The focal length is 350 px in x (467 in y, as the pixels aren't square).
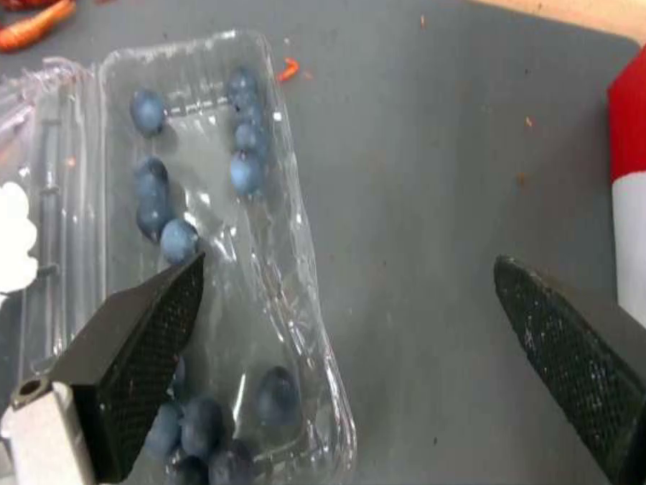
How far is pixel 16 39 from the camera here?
23.0 cm

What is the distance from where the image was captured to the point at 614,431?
2.87 inches

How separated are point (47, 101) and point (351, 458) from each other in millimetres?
218

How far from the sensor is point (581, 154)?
0.792 ft

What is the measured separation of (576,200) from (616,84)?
0.080m

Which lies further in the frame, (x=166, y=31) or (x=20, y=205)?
(x=166, y=31)

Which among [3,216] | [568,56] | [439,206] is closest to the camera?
[3,216]

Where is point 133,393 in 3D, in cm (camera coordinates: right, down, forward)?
(-4.3, 2.6, 7.7)

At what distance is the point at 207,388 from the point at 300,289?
0.201ft

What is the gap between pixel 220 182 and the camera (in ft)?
0.701

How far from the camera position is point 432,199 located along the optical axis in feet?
0.723

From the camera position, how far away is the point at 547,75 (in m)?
0.266

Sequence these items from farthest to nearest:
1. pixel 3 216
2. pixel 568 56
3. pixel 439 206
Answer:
pixel 568 56
pixel 439 206
pixel 3 216

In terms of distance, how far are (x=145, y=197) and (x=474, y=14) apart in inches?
10.56

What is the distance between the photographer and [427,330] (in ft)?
0.628

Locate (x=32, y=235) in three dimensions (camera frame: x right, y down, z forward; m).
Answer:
(-0.138, -0.003, 0.163)

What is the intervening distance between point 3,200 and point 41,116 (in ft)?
0.134

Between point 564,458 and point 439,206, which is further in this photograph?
point 439,206

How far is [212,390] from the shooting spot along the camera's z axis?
0.173 metres

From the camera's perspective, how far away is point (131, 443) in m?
0.077

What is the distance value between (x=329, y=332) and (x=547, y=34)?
0.845 feet

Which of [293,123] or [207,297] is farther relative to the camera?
[293,123]

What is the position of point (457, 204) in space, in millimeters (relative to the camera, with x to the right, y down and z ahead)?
(85, -18, 220)
